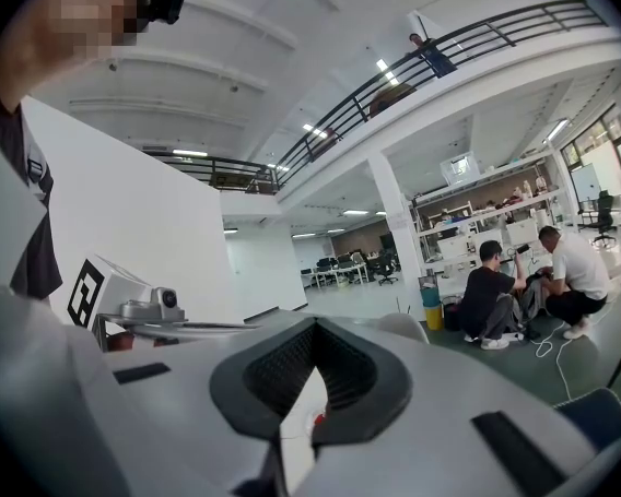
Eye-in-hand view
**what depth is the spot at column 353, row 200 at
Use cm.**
431.8 centimetres

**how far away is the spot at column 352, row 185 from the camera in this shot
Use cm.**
336.5 centimetres

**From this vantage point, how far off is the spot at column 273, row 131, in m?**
3.842 metres

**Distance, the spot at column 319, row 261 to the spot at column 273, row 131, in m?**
4.577 metres

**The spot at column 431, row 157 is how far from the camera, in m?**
2.567 metres

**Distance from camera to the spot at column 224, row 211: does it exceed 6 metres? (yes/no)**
no

